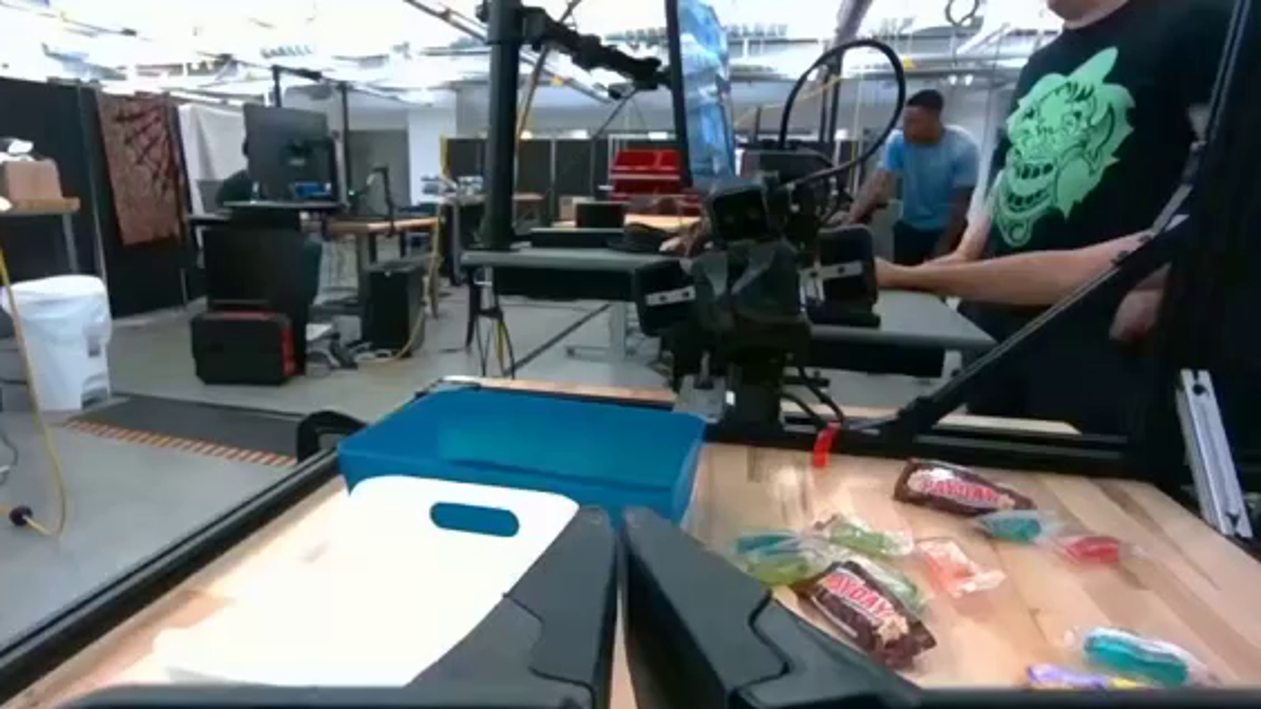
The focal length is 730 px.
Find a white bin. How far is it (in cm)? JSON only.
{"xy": [65, 316], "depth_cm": 348.1}
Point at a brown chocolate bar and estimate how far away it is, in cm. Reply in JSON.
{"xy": [935, 484], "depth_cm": 59.9}
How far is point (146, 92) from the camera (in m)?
4.21
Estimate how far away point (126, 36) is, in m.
4.42
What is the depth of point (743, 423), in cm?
75.5
